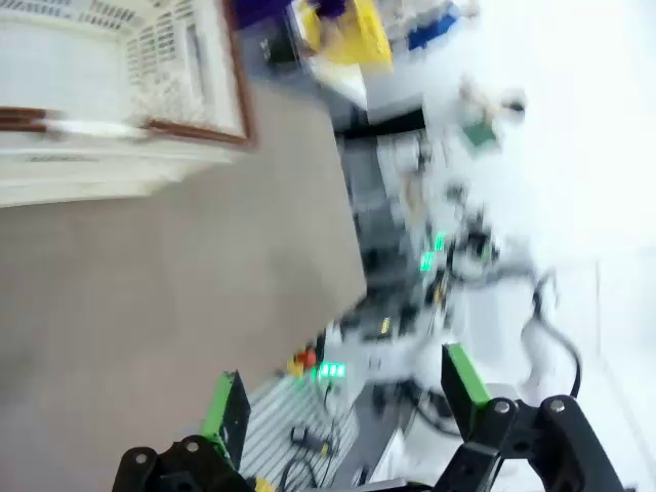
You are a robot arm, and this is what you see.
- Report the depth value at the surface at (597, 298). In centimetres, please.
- 280.9 centimetres
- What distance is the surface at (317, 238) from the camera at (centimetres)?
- 88.3 centimetres
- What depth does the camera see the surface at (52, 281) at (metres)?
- 0.340 metres
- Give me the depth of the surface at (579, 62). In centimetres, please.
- 235.7 centimetres
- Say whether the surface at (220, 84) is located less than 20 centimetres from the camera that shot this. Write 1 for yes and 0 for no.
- 0
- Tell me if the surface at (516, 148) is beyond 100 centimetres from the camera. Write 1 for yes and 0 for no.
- 1
